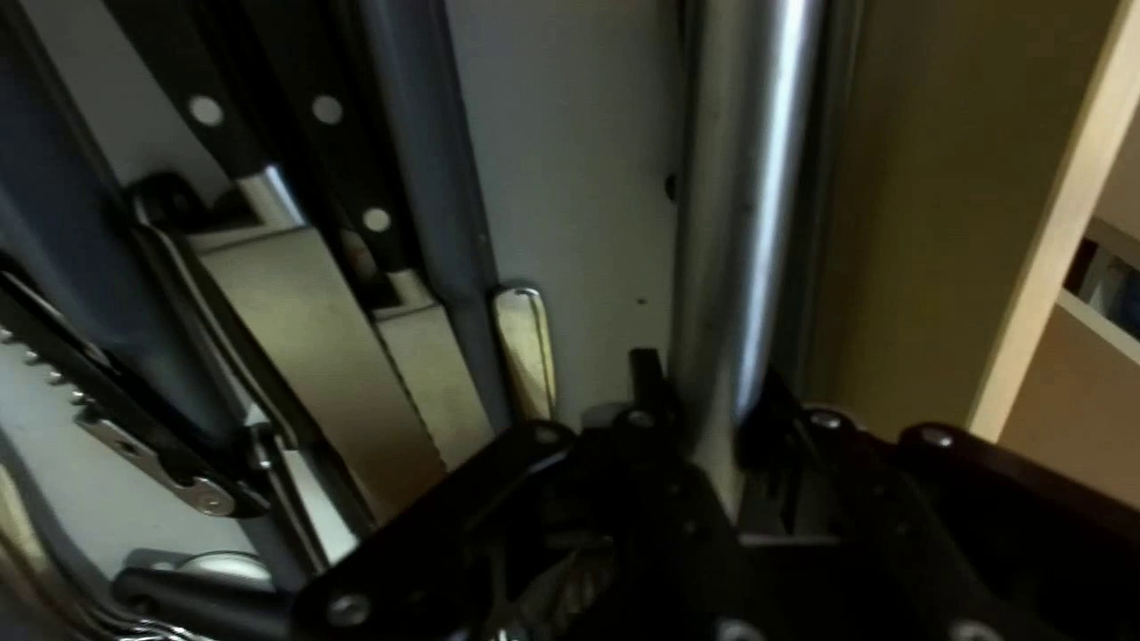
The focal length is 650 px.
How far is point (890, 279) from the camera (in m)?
0.206
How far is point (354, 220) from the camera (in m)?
0.197
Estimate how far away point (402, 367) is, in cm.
23.5
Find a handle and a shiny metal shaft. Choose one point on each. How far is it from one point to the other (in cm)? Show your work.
Handle: at (227, 136), depth ≈ 16.9 cm
Shiny metal shaft: at (753, 36), depth ≈ 9.8 cm
Gap in the image plane ≈ 11.7 cm
Depth gap = 16.9 - 9.8 = 7.1 cm
Distance = sqrt(gap in the image plane^2 + depth gap^2) = sqrt(11.7^2 + 7.1^2) = 13.7 cm
